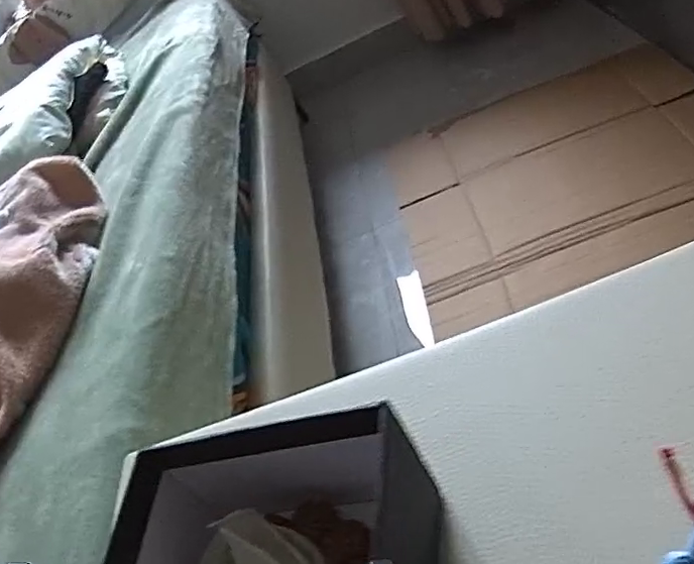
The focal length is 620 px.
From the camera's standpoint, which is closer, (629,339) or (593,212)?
(629,339)

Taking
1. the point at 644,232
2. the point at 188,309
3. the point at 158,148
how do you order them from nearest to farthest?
the point at 188,309, the point at 158,148, the point at 644,232

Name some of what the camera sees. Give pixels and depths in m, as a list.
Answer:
- black jewelry box (397, 531): 0.168 m
- cream table (640, 389): 0.213 m

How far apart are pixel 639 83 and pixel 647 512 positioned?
1.144 m

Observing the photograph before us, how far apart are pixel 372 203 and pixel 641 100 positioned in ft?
1.889

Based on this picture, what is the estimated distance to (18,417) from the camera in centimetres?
39.0

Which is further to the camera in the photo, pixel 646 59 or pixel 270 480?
pixel 646 59

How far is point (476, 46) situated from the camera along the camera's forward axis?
4.841 ft

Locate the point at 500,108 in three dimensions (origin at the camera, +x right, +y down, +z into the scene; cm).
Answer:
(32.9, -36.5, 124.0)

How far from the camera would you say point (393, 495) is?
0.171 meters

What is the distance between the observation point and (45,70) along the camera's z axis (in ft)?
2.825

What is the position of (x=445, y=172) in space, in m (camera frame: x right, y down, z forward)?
(0.192, -0.212, 1.174)

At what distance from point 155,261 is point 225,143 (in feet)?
1.139

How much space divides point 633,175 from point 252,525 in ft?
3.049

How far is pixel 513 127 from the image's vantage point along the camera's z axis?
1176mm

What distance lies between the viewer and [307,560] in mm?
202

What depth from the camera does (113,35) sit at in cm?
150.1

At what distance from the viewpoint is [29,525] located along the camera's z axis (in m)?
0.307
